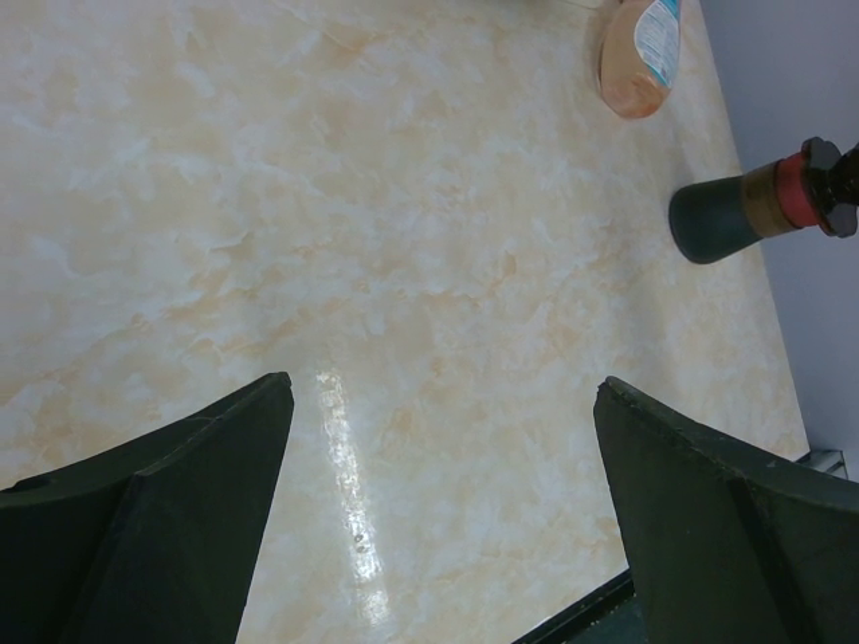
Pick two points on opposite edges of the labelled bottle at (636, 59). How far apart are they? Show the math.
True size: about 8.0 cm
Endpoints: (600, 59), (678, 59)
Size in pixels = 678 - 600 = 78 px
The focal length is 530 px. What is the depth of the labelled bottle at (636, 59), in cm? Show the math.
Distance = focal length * true size / size in pixels = 530 * 8.0 / 78 = 54.4 cm
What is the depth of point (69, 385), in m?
0.262
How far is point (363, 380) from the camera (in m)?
0.347
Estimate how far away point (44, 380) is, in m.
0.257
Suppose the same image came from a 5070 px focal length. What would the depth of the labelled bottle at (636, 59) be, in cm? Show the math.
Distance = focal length * true size / size in pixels = 5070 * 8.0 / 78 = 520.0 cm
